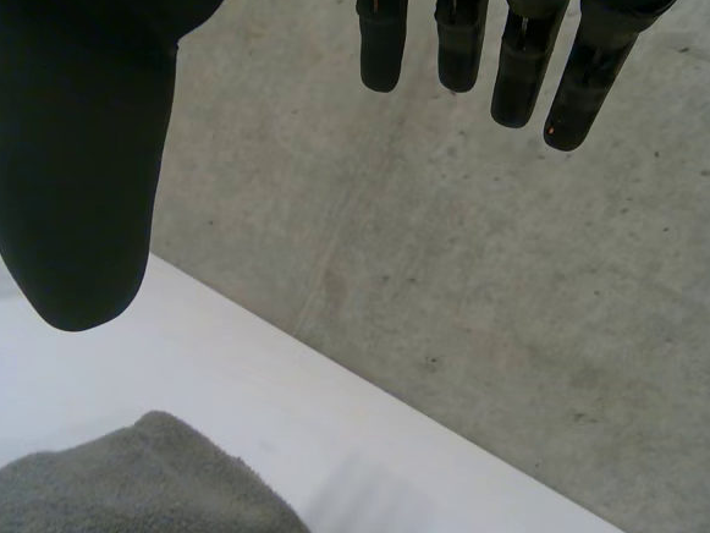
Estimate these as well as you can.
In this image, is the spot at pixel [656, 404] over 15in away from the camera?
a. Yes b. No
a. Yes
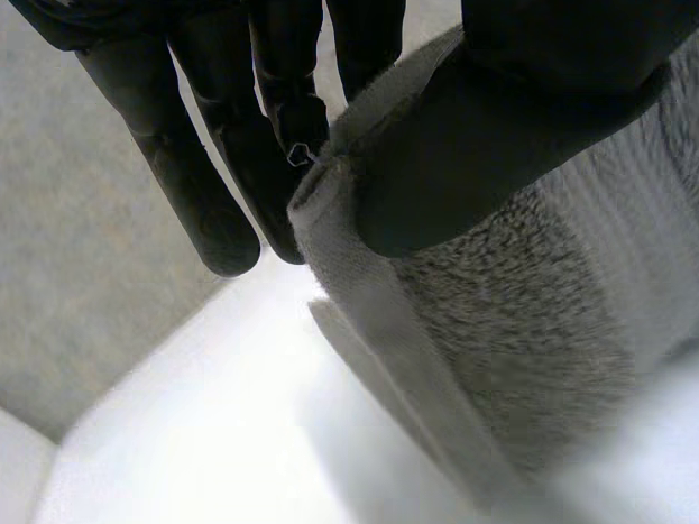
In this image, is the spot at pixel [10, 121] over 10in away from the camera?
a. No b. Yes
b. Yes
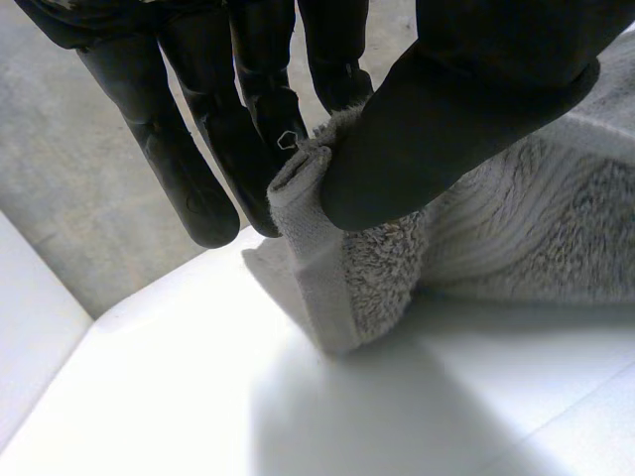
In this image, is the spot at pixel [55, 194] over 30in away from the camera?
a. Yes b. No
b. No
